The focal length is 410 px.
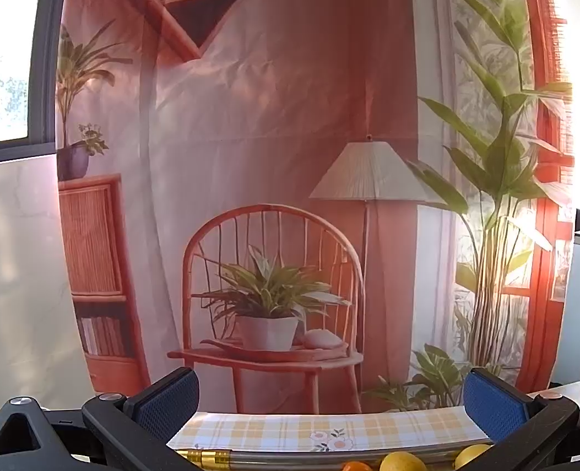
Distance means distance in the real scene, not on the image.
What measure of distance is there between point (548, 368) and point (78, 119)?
1295mm

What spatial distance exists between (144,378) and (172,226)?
1.322 feet

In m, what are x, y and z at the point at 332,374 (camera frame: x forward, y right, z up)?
(0.915, 0.096, -0.320)

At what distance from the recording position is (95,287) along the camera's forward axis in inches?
36.84

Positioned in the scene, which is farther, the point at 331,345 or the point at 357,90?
the point at 331,345

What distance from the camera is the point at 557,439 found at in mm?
66

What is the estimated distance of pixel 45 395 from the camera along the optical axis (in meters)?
1.10

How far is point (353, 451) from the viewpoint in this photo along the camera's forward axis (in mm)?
488

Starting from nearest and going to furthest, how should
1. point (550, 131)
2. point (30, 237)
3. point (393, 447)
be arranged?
point (393, 447) < point (550, 131) < point (30, 237)

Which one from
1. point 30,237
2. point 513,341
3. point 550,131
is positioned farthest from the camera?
point 30,237

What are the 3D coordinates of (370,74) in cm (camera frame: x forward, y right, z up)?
(78.7, 15.8, 33.2)

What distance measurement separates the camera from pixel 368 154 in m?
0.82

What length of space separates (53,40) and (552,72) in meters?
1.43

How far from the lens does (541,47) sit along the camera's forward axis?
725mm

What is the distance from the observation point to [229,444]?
0.56m

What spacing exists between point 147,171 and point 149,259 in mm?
198

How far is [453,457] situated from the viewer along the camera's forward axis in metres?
0.46

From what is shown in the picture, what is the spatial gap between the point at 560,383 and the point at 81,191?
4.279ft

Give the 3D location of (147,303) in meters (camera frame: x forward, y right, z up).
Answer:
(0.930, -0.340, -0.155)

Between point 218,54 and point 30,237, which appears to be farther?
point 30,237

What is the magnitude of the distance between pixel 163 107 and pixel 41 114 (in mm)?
627

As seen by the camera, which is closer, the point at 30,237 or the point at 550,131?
the point at 550,131

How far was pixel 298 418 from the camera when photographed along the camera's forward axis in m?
0.63
